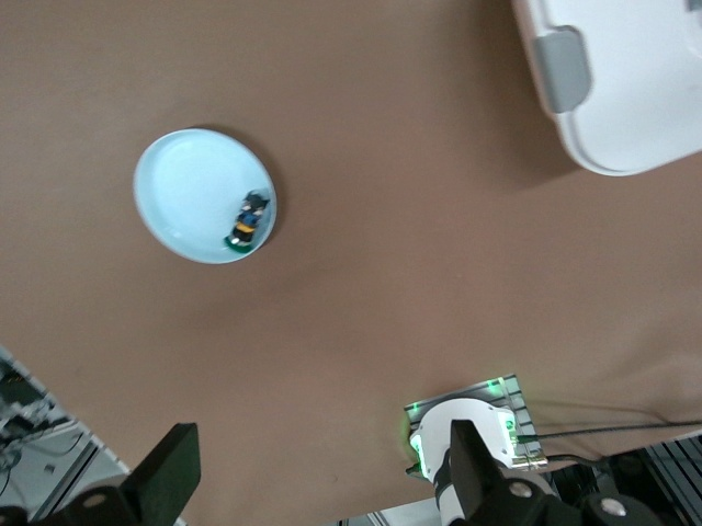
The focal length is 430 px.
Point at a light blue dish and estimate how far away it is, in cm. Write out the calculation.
Position in the image: (180, 186)
Endpoints: (152, 143), (258, 249)
Span in pixels = √((258 - 152)² + (249 - 143)²) = 150 px
Physical span ≈ 18.8 cm
Depth = focal length × physical span / span in pixels = 430 × 18.8 / 150 = 53.9 cm
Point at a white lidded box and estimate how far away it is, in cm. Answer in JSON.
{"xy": [635, 88], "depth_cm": 35.7}
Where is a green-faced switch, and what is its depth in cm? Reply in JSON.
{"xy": [249, 219], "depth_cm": 54.7}
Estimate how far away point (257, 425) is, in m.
0.775
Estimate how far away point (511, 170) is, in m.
0.540
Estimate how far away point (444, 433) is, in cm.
68.4
